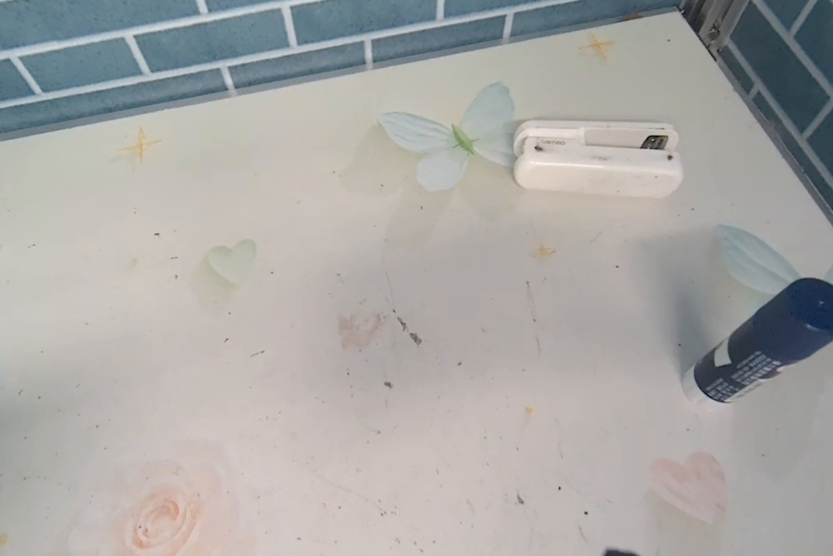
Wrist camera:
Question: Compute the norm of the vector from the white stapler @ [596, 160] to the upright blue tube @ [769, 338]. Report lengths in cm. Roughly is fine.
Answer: 15 cm

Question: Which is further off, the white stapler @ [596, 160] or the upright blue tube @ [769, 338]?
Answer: the white stapler

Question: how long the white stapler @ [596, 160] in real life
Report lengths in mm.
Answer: 105 mm

